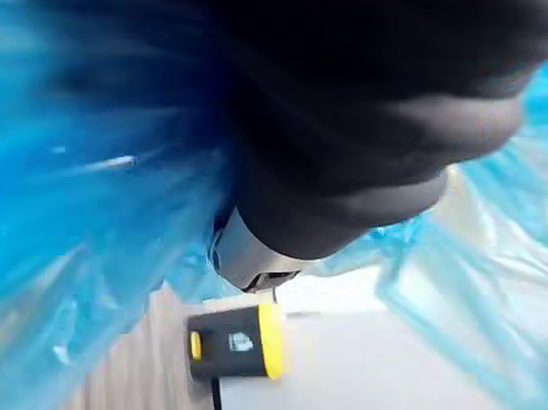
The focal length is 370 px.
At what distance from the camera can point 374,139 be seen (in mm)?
80

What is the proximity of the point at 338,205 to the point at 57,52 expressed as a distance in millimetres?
88

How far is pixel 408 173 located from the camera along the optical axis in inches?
3.72

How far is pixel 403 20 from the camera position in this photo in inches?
2.52

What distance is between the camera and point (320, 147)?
87 mm

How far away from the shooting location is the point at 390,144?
8.0 cm

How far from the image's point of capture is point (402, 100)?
0.074m

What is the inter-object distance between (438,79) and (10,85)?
0.104 metres

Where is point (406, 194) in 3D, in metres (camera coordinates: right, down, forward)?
(0.038, -0.003, 0.109)

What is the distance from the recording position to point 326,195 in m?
0.102

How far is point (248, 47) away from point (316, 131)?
2.3 cm

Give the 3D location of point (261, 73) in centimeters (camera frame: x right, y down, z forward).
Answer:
(-0.3, -2.8, 8.0)

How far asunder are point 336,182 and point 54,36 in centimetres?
8.1

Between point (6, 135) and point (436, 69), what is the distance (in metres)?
0.111

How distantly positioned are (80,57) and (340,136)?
79mm

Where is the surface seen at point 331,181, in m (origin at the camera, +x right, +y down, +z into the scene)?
(0.015, -0.006, 0.096)

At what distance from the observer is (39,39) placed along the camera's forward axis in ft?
0.299

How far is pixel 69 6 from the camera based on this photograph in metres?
0.084
